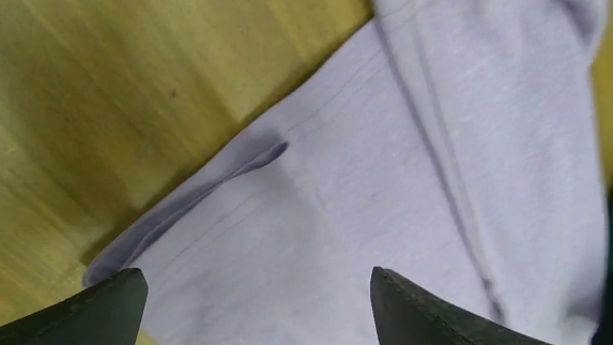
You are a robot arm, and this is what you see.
Counting only the direction the gripper points, the cloth located at x=433, y=155 is ahead of the jaw tips by 3.4 in.
Horizontally, the cloth located at x=433, y=155 is offset from the gripper to the right.
